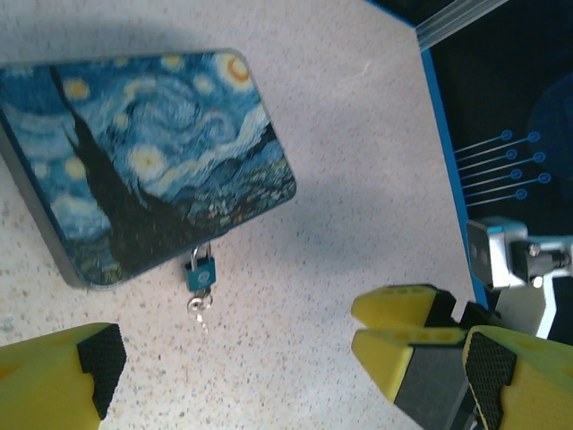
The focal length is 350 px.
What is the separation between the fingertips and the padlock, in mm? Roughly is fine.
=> around 199 millimetres
